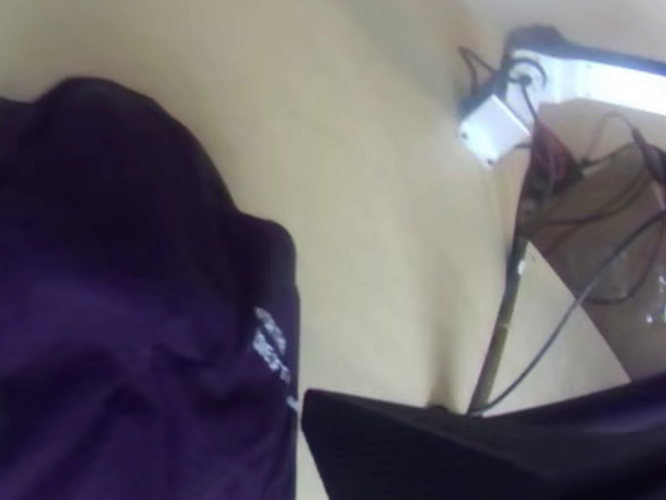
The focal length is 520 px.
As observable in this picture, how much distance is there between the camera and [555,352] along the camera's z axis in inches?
19.70

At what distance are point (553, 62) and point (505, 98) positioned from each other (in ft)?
0.238

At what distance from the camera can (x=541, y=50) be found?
445mm

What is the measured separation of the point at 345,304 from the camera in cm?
37.3

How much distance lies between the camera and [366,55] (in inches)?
20.21

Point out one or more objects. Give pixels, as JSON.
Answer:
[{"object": "shirt", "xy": [111, 307]}]

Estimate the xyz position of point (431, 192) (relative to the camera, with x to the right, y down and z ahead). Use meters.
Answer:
(0.092, -0.052, 0.475)

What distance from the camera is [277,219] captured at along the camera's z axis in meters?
0.370

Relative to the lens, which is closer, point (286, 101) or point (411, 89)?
point (286, 101)

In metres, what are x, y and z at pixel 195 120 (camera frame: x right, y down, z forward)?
(-0.098, -0.097, 0.367)

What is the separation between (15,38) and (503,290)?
47.1cm

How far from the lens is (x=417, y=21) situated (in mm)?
606

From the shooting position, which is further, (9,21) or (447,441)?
(9,21)

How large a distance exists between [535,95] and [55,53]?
0.432 m

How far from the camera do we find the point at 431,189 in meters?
0.476

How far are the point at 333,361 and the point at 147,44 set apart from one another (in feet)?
0.919

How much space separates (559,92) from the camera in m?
0.458

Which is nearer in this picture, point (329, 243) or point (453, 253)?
point (329, 243)
